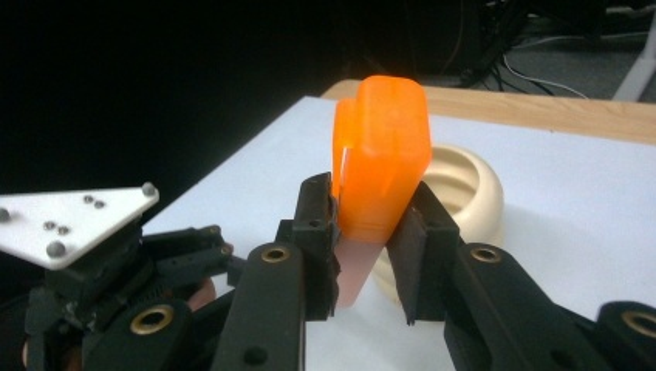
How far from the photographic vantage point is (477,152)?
369mm

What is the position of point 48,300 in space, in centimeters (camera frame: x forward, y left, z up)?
(17.3, 14.5, -6.0)

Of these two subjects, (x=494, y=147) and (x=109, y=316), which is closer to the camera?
(x=109, y=316)

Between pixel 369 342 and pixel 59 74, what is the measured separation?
2.925 feet

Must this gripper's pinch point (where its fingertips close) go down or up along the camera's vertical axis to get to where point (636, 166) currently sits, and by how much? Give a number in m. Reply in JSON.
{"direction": "up", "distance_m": 0.023}

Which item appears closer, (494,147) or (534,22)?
(494,147)

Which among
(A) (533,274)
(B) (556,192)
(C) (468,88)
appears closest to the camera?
(A) (533,274)

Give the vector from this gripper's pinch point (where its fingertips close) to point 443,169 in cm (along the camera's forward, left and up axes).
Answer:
(14.8, -8.1, 1.9)

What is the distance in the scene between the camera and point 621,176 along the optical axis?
0.289 metres

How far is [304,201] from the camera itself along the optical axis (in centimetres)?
8.8

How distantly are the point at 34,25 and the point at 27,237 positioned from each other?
84.0 centimetres

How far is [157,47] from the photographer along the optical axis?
89.6 centimetres

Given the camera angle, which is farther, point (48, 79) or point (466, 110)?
point (48, 79)

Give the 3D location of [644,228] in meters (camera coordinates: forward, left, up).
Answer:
(0.253, -0.239, -0.033)

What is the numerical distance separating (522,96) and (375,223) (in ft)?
1.484

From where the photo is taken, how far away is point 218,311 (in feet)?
0.213

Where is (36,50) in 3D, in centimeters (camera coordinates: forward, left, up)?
(73.0, 63.6, 29.5)

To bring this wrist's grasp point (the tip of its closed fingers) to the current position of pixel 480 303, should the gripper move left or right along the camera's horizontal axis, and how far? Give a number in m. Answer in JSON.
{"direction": "right", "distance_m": 0.018}

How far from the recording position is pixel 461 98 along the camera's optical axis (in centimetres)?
49.0

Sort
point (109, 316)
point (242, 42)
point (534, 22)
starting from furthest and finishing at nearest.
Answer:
point (534, 22)
point (242, 42)
point (109, 316)

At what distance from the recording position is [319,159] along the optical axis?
456 mm

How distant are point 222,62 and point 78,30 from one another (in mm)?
373

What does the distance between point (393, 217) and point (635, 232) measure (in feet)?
0.891

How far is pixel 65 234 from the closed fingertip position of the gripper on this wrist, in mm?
149

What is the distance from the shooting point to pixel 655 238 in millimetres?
245

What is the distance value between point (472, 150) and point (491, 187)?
18.4cm

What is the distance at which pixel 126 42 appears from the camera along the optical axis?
841mm
